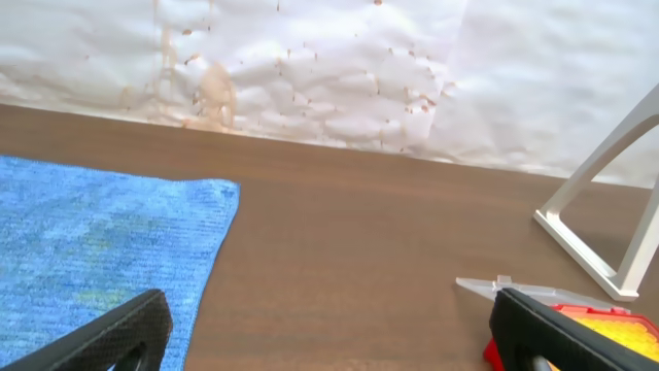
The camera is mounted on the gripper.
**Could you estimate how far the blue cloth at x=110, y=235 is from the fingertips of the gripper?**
Roughly 325 mm

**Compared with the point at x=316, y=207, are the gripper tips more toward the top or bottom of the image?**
Bottom

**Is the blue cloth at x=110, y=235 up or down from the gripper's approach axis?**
Down

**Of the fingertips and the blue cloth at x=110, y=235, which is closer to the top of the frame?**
The blue cloth at x=110, y=235

